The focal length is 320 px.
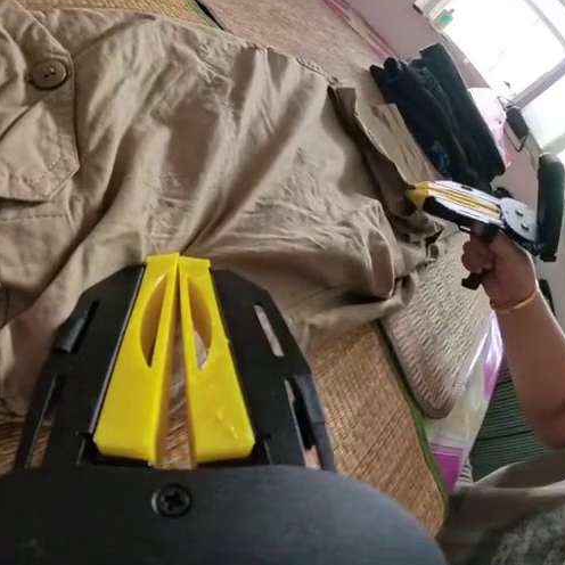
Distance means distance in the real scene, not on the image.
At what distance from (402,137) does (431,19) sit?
215.3 cm

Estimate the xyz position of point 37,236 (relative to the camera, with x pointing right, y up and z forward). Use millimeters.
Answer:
(-175, 32, 183)

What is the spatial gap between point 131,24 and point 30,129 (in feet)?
0.645

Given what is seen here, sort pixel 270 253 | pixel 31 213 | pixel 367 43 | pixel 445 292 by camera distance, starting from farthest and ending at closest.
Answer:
pixel 367 43 > pixel 445 292 > pixel 270 253 > pixel 31 213

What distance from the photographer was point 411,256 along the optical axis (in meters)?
0.568

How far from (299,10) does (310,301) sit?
4.103 ft

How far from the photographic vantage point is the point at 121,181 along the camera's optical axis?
0.771ft

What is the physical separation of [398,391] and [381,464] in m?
0.121

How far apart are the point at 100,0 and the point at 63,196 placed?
425 millimetres

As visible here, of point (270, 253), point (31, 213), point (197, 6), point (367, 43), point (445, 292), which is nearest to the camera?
point (31, 213)

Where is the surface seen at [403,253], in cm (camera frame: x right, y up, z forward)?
(21.3, 4.6, 55.1)

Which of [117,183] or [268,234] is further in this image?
[268,234]

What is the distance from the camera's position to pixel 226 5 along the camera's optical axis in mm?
614

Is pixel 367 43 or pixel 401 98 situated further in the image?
pixel 367 43

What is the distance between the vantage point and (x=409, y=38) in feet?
7.030

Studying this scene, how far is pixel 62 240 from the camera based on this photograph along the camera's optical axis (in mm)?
194

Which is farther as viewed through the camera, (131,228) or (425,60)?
(425,60)

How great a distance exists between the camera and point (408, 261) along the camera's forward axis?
55.8cm

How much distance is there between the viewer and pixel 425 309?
630 mm

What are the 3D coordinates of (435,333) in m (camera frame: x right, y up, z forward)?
(0.313, -0.102, 0.627)

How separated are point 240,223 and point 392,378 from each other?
1.208 ft

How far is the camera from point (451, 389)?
0.612 m

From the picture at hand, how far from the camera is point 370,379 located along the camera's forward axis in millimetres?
477
